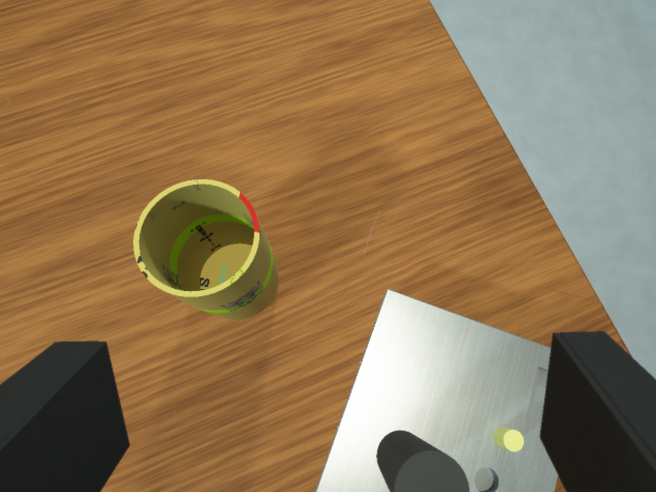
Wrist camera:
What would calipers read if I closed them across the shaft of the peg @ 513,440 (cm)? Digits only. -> 0.7
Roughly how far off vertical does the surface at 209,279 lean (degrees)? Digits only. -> 90
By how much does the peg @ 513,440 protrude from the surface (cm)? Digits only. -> 1.1
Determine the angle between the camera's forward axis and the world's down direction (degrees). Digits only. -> 17
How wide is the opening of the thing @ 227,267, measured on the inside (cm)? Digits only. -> 3.8
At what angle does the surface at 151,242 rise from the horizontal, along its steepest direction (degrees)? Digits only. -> 90
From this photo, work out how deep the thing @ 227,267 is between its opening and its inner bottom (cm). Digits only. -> 6.2
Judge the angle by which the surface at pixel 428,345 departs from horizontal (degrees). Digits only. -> 0
